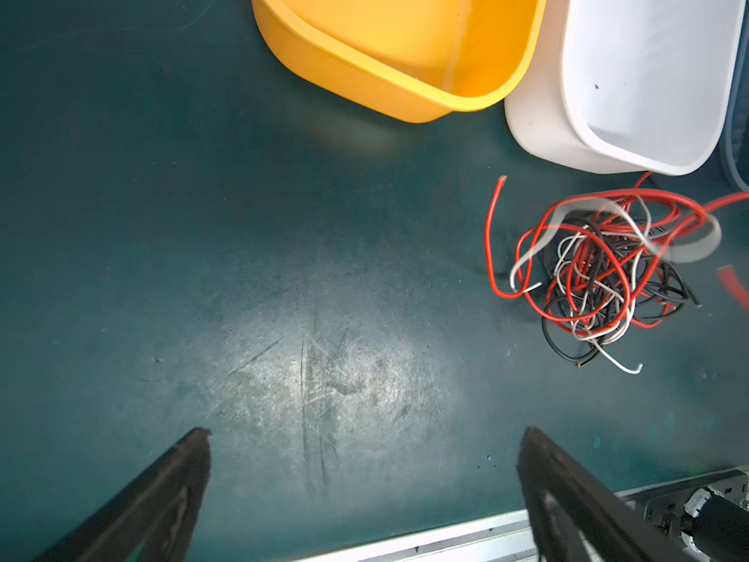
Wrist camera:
[INFO] the white bin at (615, 104) ahead of fingertips along the gripper's axis: 10.0 inches
[INFO] fingertip-to-yellow bin at (419, 59) displacement: right: 1.7 inches, up: 4.4 inches, forward: 7.9 inches
[INFO] Image up/down needed from the tool axis for the white bin at (615, 104): up
[INFO] the white bin at (615, 104) side relative to gripper (left/right): right
